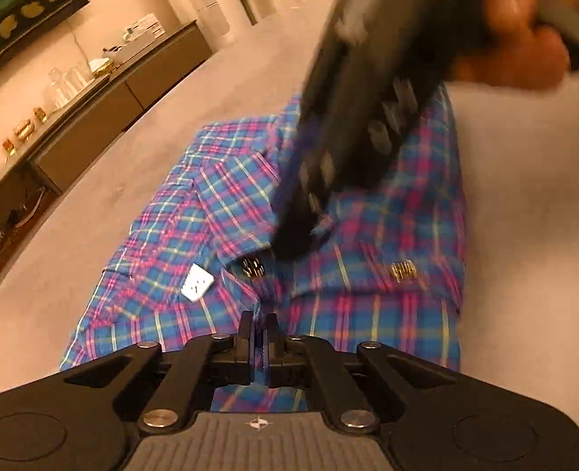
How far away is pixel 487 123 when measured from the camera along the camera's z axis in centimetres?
22.8

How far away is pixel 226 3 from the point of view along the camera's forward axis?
153.1 cm

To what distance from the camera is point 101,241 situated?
0.991 feet

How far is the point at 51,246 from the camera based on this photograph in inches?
13.56

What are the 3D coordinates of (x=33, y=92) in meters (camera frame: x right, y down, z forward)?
(-1.231, -0.720, 1.178)

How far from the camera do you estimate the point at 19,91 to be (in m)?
1.112

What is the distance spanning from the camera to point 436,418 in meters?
0.058

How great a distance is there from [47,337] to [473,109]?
17.04 inches

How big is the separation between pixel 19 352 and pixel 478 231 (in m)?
0.405

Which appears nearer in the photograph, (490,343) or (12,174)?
(490,343)

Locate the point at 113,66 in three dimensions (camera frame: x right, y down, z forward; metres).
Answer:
(-0.887, -0.886, 1.405)

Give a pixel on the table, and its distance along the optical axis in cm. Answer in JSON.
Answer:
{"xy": [218, 90], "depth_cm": 45.6}

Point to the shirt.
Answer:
(373,218)

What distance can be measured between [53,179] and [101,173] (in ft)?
3.285

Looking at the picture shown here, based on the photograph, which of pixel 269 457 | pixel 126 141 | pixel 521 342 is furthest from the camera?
pixel 126 141

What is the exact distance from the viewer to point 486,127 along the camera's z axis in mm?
227

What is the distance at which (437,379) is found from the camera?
74mm

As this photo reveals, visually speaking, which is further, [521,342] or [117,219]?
[117,219]

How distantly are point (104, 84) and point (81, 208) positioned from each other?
120.8cm
